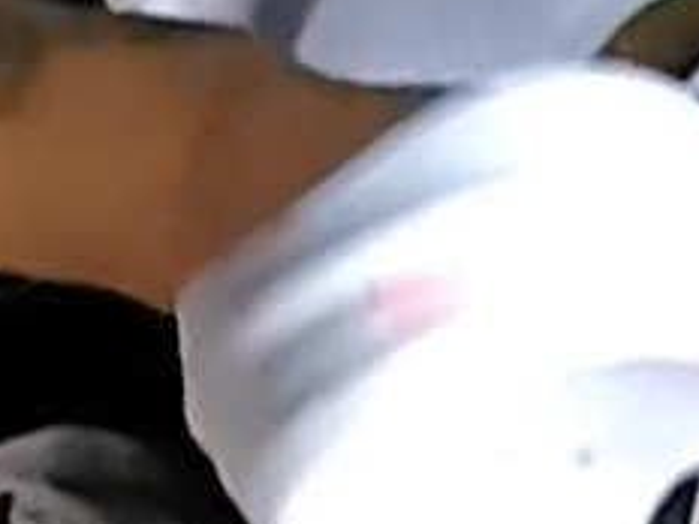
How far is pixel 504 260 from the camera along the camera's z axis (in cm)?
23.3

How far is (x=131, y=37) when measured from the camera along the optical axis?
40.0 centimetres

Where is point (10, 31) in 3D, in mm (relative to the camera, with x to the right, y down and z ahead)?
(-63, -43, 393)

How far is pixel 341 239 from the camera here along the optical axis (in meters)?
0.238

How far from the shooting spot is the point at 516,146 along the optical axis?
0.236 m

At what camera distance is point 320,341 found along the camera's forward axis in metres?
0.237

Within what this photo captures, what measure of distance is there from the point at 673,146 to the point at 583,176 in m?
0.020

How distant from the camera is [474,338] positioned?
0.233 m

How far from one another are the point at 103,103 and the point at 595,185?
166 millimetres

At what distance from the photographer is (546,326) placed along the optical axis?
9.20 inches

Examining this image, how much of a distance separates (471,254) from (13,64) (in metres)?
0.176

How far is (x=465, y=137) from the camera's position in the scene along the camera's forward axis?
0.238 metres

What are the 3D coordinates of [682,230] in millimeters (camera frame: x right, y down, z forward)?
(41, -4, 248)

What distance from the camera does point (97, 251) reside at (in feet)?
1.305

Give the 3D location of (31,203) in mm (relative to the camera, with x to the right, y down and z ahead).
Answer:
(-59, -11, 390)
